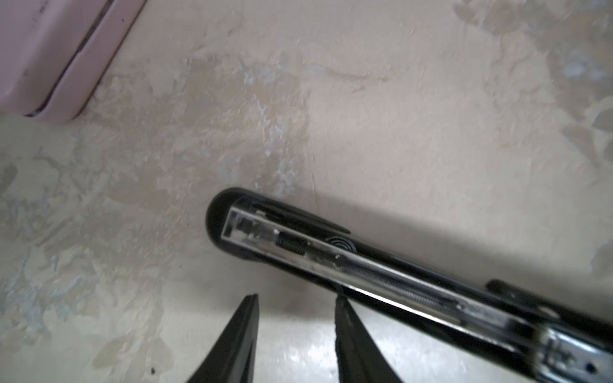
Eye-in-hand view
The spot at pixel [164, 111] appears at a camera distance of 0.127 meters.
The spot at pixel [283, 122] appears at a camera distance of 0.121 meters.
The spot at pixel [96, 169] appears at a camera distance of 0.129 meters.
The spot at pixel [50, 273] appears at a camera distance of 0.128 meters.
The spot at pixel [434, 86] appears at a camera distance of 0.115 meters.
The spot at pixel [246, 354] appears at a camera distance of 0.084 meters.
